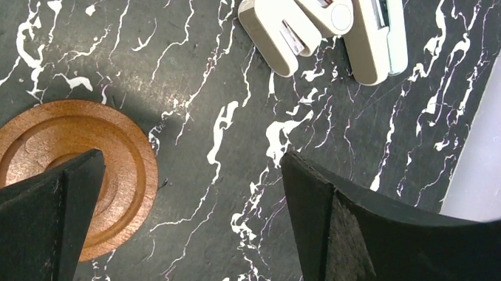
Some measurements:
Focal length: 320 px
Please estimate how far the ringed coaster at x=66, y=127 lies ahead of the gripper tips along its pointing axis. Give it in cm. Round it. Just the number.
5

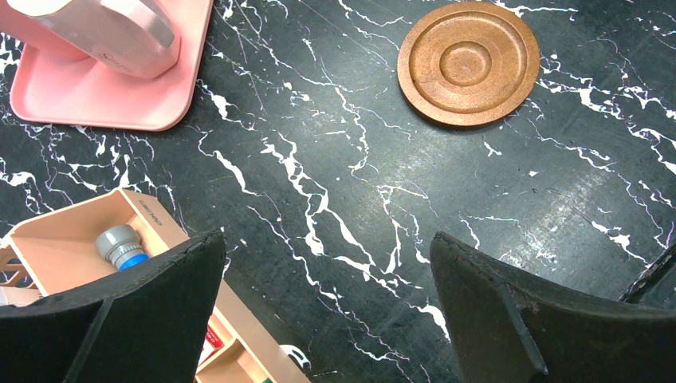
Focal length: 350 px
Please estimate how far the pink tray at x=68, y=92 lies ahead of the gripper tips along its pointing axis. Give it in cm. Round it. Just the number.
24

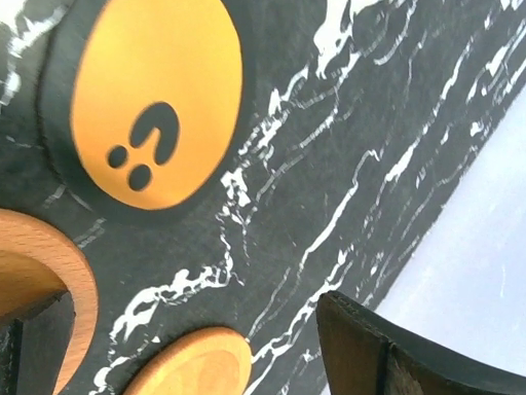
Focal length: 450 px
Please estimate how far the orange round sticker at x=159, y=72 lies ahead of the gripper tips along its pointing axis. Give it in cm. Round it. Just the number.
5

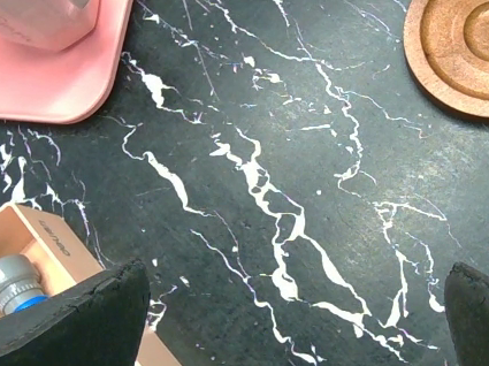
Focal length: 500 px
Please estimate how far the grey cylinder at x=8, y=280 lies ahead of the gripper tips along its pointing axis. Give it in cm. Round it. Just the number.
8

